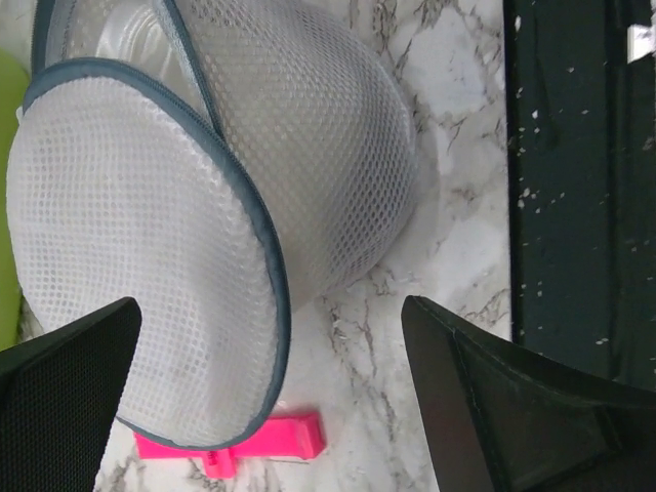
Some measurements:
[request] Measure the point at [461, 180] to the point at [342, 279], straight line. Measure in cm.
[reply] ~9 cm
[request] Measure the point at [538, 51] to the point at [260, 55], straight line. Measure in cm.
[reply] ~15 cm
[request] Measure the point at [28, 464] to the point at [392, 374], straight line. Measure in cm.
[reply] ~22 cm
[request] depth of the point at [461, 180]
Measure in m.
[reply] ~0.25 m
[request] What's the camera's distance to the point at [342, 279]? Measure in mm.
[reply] ~220 mm
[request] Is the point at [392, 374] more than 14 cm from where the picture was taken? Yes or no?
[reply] yes
